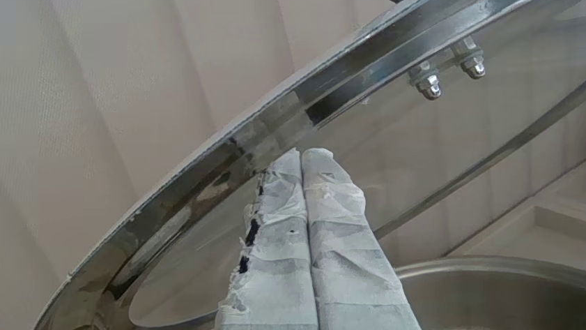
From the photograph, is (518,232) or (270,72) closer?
(270,72)

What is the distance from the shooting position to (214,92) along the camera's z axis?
1.107ft

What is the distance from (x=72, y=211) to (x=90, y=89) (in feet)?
0.277

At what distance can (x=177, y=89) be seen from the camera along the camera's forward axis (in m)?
0.323

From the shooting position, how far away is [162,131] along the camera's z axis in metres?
0.323

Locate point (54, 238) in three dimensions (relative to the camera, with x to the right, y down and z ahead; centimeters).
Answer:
(-16.6, 5.1, 30.1)

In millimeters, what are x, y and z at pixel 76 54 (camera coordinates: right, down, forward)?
(-138, -71, 284)

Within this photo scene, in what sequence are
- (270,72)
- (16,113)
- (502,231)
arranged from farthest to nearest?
(502,231) → (270,72) → (16,113)

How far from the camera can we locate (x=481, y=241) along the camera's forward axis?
1.777 ft

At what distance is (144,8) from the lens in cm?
29.9

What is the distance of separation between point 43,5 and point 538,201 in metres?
0.576

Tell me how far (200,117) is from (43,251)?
0.476 feet

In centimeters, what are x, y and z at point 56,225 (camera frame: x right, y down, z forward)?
(-16.3, 4.1, 29.9)

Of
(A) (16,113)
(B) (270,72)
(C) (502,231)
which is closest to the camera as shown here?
(A) (16,113)

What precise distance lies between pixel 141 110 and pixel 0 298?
16.2cm

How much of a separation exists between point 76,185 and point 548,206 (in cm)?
54.9

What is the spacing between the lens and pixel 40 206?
29.2 cm

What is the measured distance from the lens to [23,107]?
275mm

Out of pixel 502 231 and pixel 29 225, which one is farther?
pixel 502 231

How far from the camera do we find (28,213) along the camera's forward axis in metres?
0.289

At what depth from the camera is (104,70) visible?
295 millimetres

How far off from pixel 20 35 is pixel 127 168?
0.348ft
